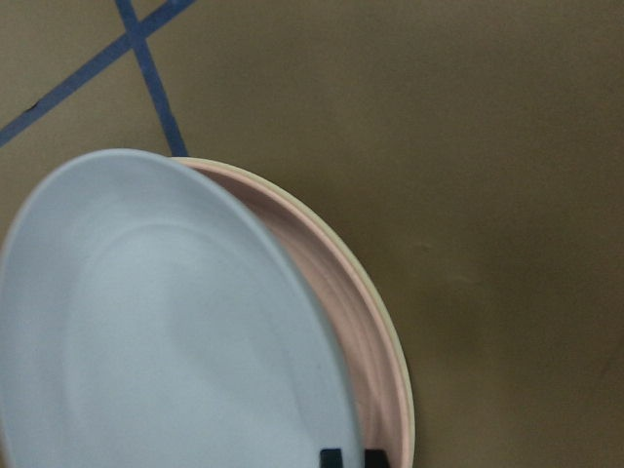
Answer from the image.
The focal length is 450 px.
camera to pixel [156, 233] distance pls Answer: 21.1 cm
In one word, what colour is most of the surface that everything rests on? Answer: Tan
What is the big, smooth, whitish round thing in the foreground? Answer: A plate or shallow bowl
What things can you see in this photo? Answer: A whitish round dish and a pink round dish on a tan surface with blue lines.
Which is farther out, pixel [267, 409] or pixel [103, 387]? Answer: pixel [103, 387]
What distance is there between pixel [466, 452] and the cream-white plate at [395, 351]? Answer: 6.2 cm
